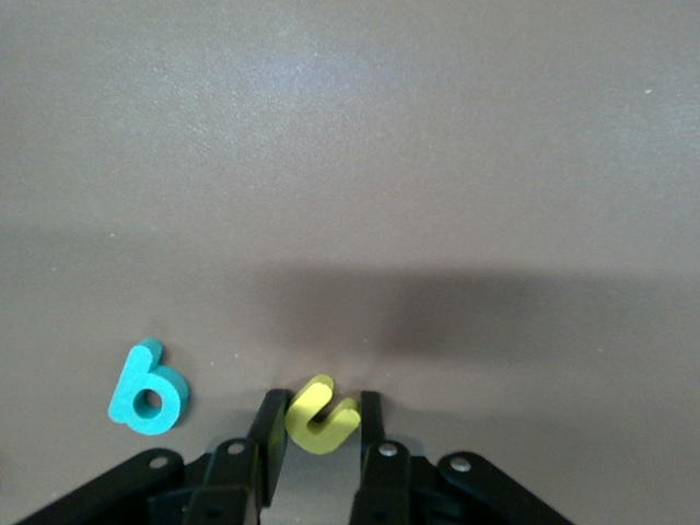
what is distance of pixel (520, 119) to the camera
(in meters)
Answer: Approximately 0.141 meters.
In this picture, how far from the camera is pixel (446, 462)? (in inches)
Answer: I'd estimate 4.4 inches.
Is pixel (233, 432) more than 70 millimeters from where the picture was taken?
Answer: yep
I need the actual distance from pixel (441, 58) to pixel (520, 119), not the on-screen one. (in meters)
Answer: 0.033 meters or so.
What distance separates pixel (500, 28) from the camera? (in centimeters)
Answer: 13.7 centimeters or so.
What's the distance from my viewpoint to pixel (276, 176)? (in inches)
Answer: Pixel (276, 176) sits about 5.7 inches away.
